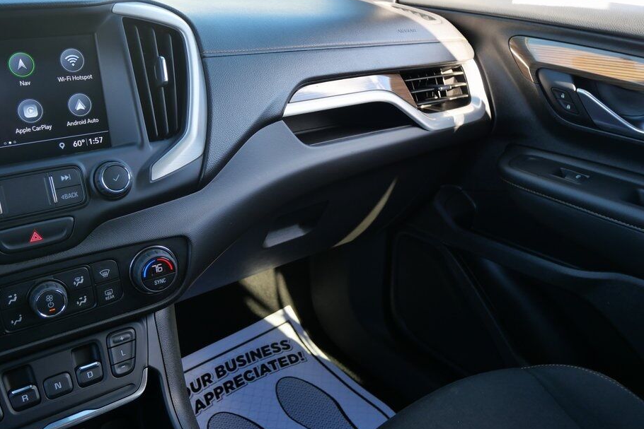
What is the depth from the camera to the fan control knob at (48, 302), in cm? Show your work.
Opposite edges: (29, 299), (68, 299)
Physical span parallel to the image plane ~ 3.5 cm
Span in pixels = 68 - 29 = 39 px
Focal length ~ 500 px
Distance = focal length * physical span / span in pixels = 500 * 3.5 / 39 = 44.9 cm
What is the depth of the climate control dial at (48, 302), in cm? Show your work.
Opposite edges: (29, 299), (68, 299)
Physical span parallel to the image plane ~ 3.5 cm
Span in pixels = 68 - 29 = 39 px
Distance = focal length * physical span / span in pixels = 500 * 3.5 / 39 = 44.9 cm
